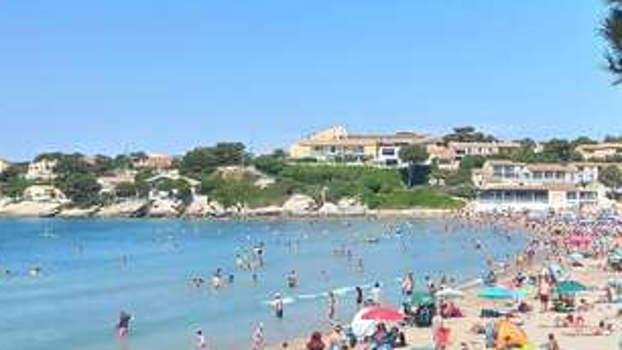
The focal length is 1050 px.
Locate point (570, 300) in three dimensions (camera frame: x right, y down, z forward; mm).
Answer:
(8432, 4091, 33774)

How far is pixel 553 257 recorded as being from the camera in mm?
60695

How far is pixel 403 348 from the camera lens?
89.4ft

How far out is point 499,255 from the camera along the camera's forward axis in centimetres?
6690

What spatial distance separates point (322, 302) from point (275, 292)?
4.95 m

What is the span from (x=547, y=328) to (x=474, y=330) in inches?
112

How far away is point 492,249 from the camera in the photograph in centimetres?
7225

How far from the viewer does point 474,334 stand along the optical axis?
29.0 metres

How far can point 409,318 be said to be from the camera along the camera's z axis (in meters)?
32.2

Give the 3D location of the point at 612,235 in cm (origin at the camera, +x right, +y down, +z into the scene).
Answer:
(2191, 441, 7488)

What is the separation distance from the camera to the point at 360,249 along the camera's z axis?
76.5 meters

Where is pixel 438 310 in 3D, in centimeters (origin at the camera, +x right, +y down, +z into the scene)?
(404, 430, 3340)

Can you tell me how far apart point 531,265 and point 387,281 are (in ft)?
32.7

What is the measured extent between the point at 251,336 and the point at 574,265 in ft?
81.5

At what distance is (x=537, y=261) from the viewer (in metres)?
59.0

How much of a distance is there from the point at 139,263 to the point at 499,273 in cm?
2771

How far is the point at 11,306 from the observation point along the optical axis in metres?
47.0
